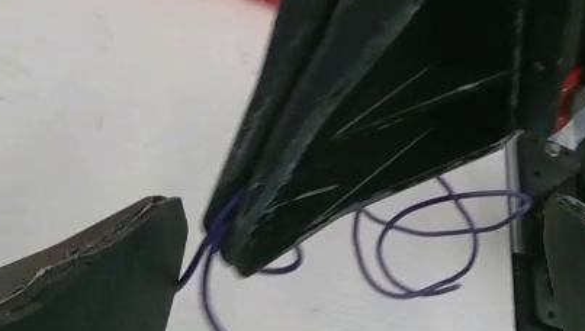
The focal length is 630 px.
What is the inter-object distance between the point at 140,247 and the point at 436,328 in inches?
15.17

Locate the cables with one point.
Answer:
(401, 247)

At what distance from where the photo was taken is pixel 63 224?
1.357 ft

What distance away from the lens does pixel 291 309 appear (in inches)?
17.19

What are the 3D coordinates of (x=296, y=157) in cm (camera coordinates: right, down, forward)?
(0.1, -0.2, 14.2)

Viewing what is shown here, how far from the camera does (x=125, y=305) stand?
0.389 feet

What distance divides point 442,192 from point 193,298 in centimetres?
23.7

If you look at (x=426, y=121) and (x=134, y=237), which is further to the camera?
(x=426, y=121)

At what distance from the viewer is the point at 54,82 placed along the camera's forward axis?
1.514 feet

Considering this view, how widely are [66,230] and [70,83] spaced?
0.115 meters

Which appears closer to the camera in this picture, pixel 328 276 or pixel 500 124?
pixel 500 124

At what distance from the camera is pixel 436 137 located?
0.163 meters

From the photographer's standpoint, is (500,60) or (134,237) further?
(500,60)

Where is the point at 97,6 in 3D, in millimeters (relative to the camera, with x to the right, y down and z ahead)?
(-153, -128, 507)

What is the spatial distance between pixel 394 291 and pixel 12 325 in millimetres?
411

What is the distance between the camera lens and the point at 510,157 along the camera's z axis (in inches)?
23.32

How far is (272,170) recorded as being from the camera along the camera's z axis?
0.143 m

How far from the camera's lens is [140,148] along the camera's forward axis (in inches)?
18.04
